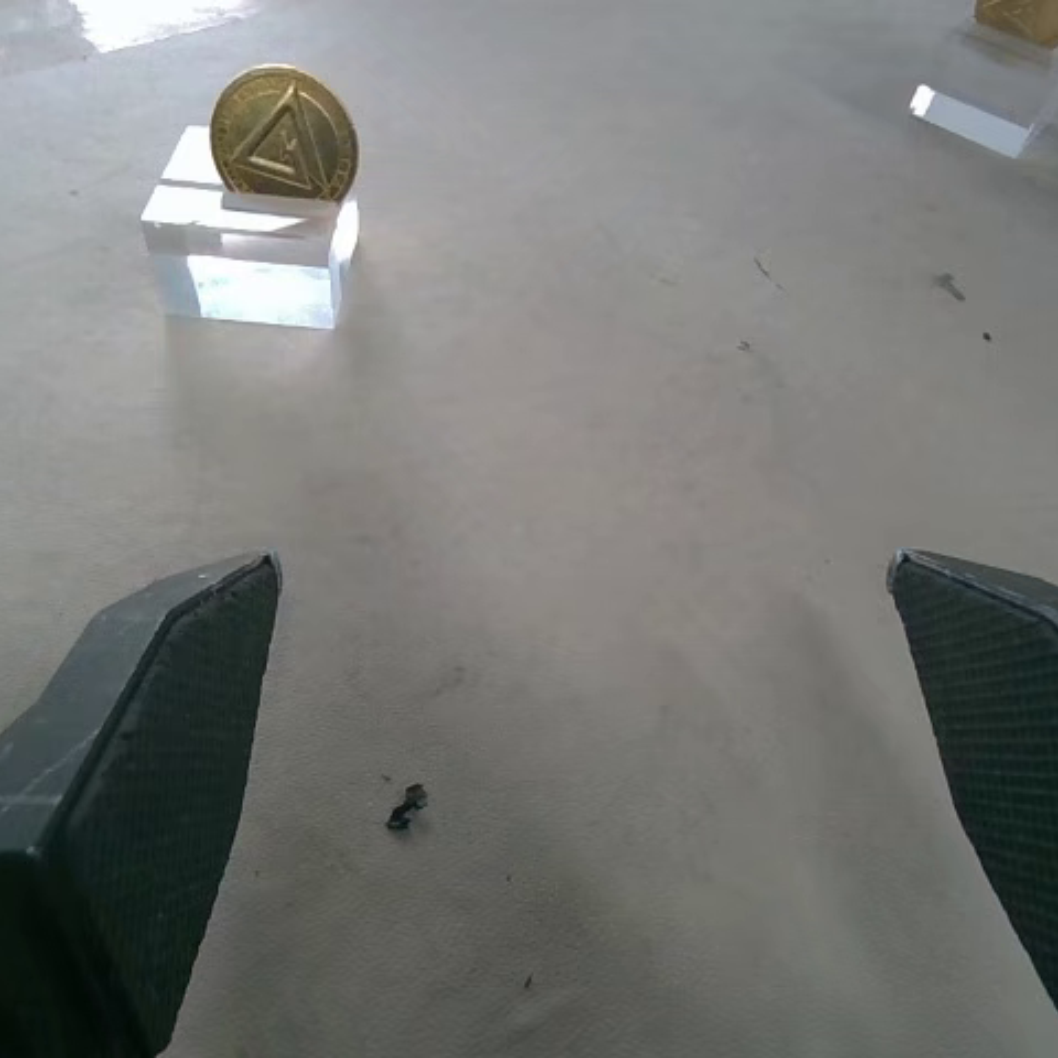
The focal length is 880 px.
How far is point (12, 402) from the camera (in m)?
0.138
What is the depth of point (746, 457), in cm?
14.9
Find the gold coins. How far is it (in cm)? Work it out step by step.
Pixel: (283, 135)
Opposite edges: (209, 125), (356, 139)
Span in the image = √((356 - 209)² + (139 - 125)²) = 148 px
True span ≈ 2.5 cm
Distance from the camera = focal length × true span / span in the image = 880 × 2.5 / 148 = 14.9 cm
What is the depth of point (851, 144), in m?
0.223
